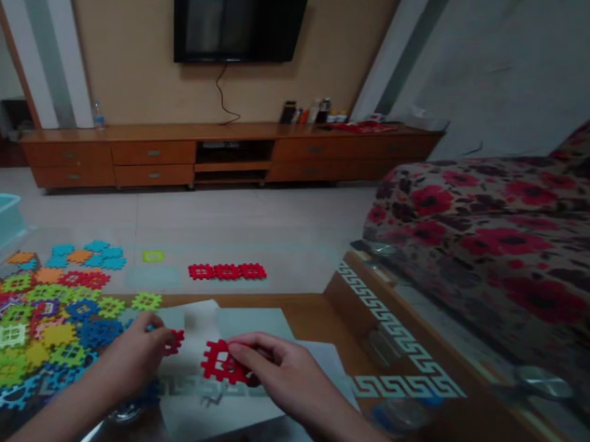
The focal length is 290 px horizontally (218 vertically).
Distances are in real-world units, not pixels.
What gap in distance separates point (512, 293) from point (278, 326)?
0.719m

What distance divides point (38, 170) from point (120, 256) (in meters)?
1.441

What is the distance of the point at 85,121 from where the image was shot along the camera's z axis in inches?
62.72

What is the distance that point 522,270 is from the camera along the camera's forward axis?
40.85 inches

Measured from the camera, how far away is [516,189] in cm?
127.9

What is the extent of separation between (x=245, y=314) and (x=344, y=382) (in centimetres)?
42.0

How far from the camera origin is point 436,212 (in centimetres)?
122.2

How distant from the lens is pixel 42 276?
0.457m

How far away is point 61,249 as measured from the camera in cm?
55.7

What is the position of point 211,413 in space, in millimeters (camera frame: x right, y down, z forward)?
(-147, 489, 529)

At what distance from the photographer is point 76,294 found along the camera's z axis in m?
0.445

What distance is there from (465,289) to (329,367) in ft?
1.841

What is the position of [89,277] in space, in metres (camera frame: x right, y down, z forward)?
(-0.407, 0.158, 0.497)

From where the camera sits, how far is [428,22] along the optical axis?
6.616 ft

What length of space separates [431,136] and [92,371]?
2453mm

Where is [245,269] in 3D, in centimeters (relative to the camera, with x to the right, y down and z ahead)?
(-10.1, 13.9, 63.8)

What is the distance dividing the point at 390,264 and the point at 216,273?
3.519 feet

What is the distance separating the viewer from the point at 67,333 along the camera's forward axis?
36.4cm
